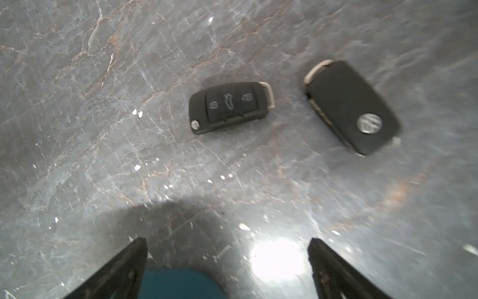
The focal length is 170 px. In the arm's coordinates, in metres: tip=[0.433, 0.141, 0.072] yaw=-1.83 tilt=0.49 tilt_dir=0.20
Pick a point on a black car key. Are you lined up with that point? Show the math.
Black car key: pixel (344, 100)
Going straight down, the gripper lands at: (246, 207)
Gap right in the image ≈ 0.071 m
Gap up in the image ≈ 0.083 m
Image right, in the arm's axes = (cos(yaw), sin(yaw)) = (cos(-1.83), sin(-1.83)) = (-0.256, -0.967)
Image up, in the arm's axes = (-sin(yaw), cos(yaw)) = (0.967, -0.256)
Move = gap right × image right + gap up × image up = 0.071 × (-0.256, -0.967) + 0.083 × (0.967, -0.256) = (0.062, -0.090) m
Target = tip + move = (0.433, 0.141) + (0.062, -0.090) = (0.495, 0.051) m
Distance to move = √(0.062² + (-0.090)²) = 0.109 m
Lined up (within 0.02 m)? 0.109 ≥ 0.02, so no
